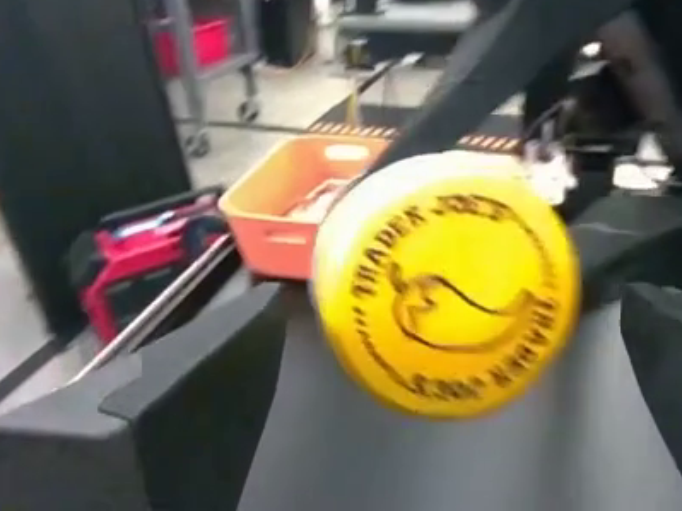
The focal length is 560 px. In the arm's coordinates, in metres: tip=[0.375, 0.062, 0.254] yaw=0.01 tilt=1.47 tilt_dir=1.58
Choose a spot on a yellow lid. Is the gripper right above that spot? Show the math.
Yellow lid: pixel (445, 281)
Spot straight below the gripper: (457, 304)
Error right in the image ≈ -0.004 m
Error up in the image ≈ -0.010 m (measured in the arm's xy plane; from this camera angle, the point appears above the landing spot)
Image right, in the arm's axes = (cos(yaw), sin(yaw)) = (cos(0.01), sin(0.01)) = (1.000, 0.010)
Image up, in the arm's axes = (-sin(yaw), cos(yaw)) = (-0.010, 1.000)
Move = error right * image right + error up * image up = -0.004 * (1.000, 0.010) + (-0.010) * (-0.010, 1.000) = (-0.004, -0.010) m
Target = tip + move = (0.375, 0.062) + (-0.004, -0.010) = (0.371, 0.052) m
Length of the move = sqrt((-0.004)^2 + (-0.010)^2) = 0.011 m
Lined up (within 0.02 m)? 0.011 < 0.02, so yes
